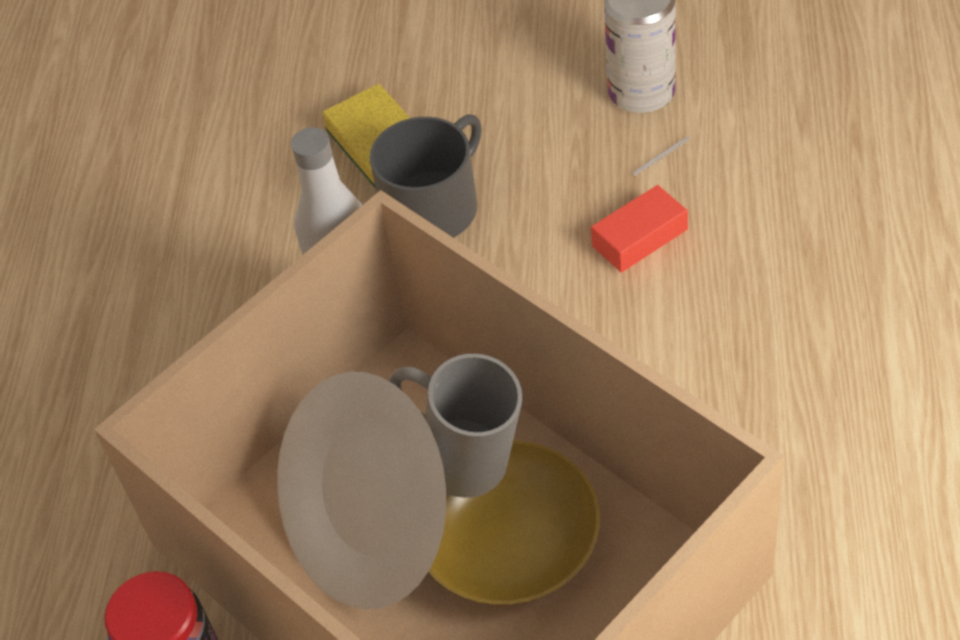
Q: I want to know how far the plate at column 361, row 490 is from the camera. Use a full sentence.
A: Measured from the camera, the plate at column 361, row 490 is 127 cm away.
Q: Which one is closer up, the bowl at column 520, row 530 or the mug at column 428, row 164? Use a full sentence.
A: The bowl at column 520, row 530 and the mug at column 428, row 164 differ in depth, and the closer of them is the bowl.
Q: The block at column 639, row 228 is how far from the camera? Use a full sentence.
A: The z-distance from the camera to the block at column 639, row 228 is 144 cm.
